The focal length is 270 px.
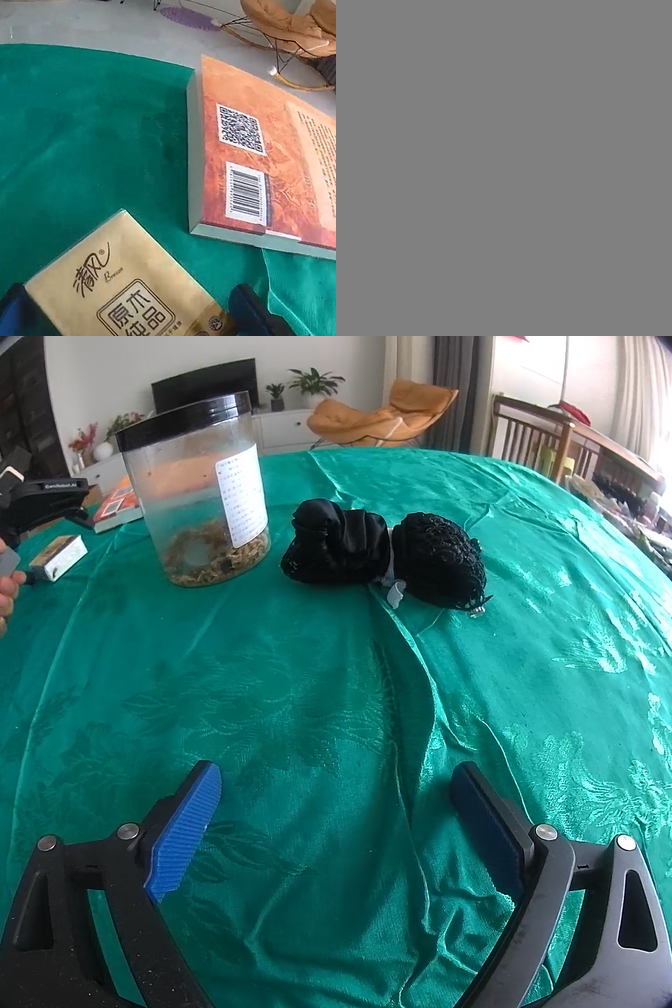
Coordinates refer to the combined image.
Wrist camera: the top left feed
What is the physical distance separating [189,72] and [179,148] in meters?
0.10

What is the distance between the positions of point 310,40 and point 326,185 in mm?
1498

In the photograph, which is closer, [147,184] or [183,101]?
[147,184]

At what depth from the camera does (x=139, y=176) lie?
147 mm

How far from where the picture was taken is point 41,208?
12.0 centimetres

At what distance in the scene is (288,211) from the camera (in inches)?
5.34

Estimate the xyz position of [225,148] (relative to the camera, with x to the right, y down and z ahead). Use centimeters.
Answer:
(3.1, -1.1, 14.5)

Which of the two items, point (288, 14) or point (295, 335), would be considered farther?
point (288, 14)

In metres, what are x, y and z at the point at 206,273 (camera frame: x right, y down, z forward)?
(0.020, 0.050, 0.122)

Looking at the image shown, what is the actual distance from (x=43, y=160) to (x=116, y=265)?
3.10 inches

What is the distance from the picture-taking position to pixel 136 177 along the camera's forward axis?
146 millimetres

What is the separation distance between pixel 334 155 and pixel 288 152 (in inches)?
2.29

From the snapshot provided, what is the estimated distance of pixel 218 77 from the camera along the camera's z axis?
182 millimetres

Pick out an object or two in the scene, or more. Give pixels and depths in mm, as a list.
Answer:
- tissue pack [130, 333]: 77 mm

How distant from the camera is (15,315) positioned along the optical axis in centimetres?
7.3

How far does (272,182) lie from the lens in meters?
0.14

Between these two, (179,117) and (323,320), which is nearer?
(323,320)

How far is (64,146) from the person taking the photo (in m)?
0.15
